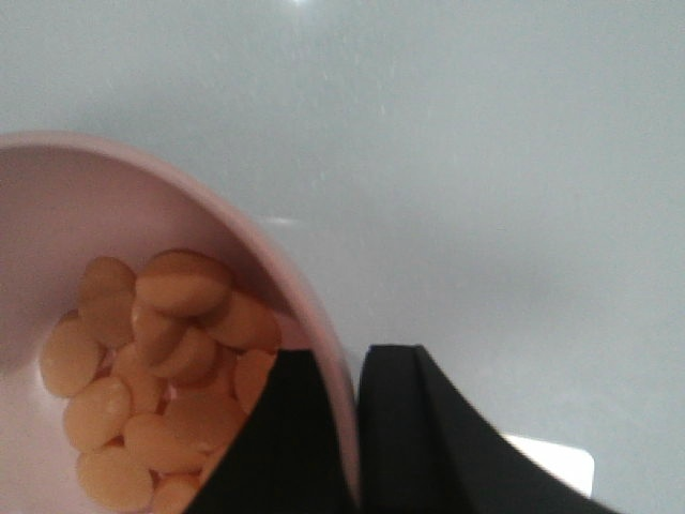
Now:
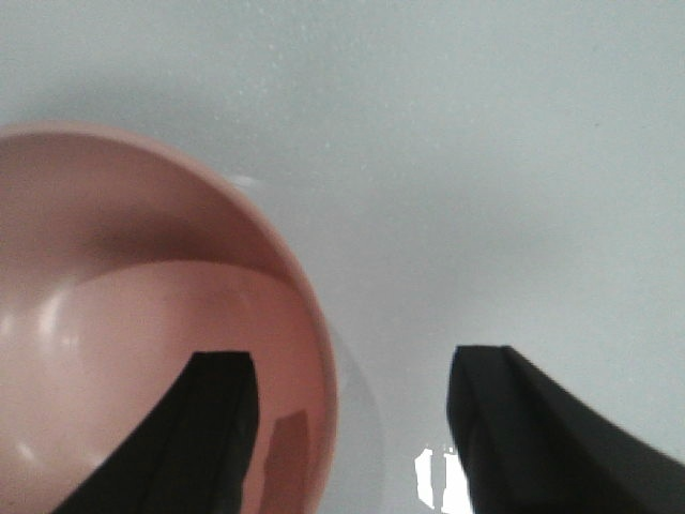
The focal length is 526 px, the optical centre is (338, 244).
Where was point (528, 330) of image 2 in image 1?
[540, 409]
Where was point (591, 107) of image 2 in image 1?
[568, 183]
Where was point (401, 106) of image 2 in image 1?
[386, 203]
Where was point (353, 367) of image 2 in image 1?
hidden
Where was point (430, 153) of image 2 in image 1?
[419, 244]
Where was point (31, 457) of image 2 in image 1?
out of view
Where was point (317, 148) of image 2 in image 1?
[311, 251]
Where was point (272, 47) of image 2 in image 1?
[261, 165]
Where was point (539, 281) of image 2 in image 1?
[544, 358]
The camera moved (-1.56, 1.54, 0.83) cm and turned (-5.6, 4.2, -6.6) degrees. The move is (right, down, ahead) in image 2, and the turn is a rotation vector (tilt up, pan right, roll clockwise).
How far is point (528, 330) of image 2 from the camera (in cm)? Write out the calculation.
Same point in image 1: (540, 409)
Lens distortion: small
Corrected for the turn = (540, 409) rotated by (5.6, -4.2, 6.6) degrees = (476, 370)
Shift in x = 476 - 528 = -52 px
Pixels from centre = 476 - 338 = 138 px
Depth = (focal length × move right - pixels from centre × move ahead) / shift = (526 × (-1.56) - 138 × 0.83) / (-52) = (-820.56 - 114.54) / (-52) = -935.1 / (-52) = 18.0 cm
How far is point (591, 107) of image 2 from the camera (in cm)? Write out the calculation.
Same point in image 1: (568, 183)
Lens distortion: small
Corrected for the turn = (568, 183) rotated by (5.6, -4.2, 6.6) degrees = (534, 157)
Shift in x = 534 - 591 = -57 px
Pixels from centre = 534 - 338 = 196 px
Depth = (focal length × move right - pixels from centre × move ahead) / shift = (526 × (-1.56) - 196 × 0.83) / (-57) = (-820.56 - 162.68) / (-57) = -983.24 / (-57) = 17.2 cm
